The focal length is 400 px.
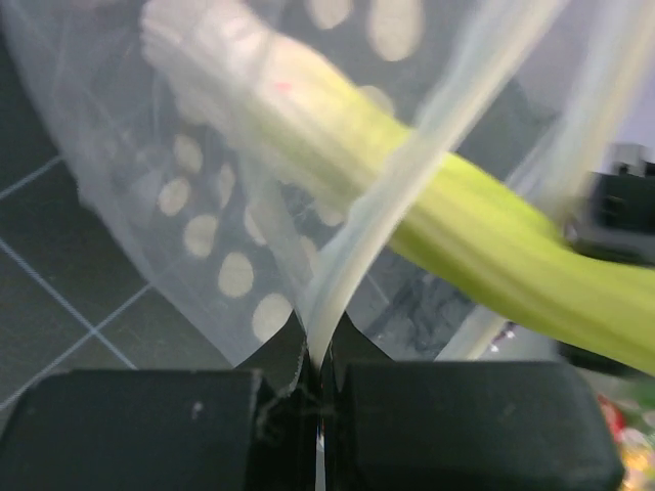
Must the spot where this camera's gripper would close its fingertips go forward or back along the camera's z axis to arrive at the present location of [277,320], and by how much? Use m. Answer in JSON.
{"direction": "forward", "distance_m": 0.189}

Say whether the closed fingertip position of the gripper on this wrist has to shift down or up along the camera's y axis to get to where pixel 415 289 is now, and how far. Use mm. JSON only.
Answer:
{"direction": "down", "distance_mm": 29}

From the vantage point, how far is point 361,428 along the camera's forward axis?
1.27 inches

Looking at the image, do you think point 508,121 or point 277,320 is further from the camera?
point 508,121

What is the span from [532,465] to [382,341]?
0.411m

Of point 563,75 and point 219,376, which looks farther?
point 563,75

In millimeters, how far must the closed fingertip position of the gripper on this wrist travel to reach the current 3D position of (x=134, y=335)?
219

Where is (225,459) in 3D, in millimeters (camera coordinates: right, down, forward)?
(-8, 16, 30)

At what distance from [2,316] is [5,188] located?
0.085 metres

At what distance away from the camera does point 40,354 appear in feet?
0.905

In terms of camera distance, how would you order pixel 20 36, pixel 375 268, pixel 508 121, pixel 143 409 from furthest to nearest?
1. pixel 508 121
2. pixel 375 268
3. pixel 20 36
4. pixel 143 409

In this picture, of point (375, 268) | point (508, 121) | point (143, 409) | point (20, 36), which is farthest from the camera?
point (508, 121)

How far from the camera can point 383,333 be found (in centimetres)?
43.0

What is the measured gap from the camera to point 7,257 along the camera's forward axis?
0.265 m

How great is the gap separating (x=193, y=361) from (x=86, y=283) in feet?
0.335

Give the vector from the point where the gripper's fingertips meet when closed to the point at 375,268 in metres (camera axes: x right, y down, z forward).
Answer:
(0.052, 0.004, 0.273)

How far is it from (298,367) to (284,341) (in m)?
0.019

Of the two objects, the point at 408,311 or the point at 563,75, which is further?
the point at 563,75

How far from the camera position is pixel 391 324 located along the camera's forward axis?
43.5 centimetres

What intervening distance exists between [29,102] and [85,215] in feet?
0.267

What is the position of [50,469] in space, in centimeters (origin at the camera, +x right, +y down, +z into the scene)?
(-2.0, 1.6, 2.9)

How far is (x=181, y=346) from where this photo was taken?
1.065 ft

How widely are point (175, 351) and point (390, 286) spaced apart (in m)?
0.225

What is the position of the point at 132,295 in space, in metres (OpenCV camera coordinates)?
(-0.149, 0.036, 0.305)

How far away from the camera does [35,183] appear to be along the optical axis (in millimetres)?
271

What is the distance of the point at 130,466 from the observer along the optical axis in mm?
29

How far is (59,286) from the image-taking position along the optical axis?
28.1 centimetres
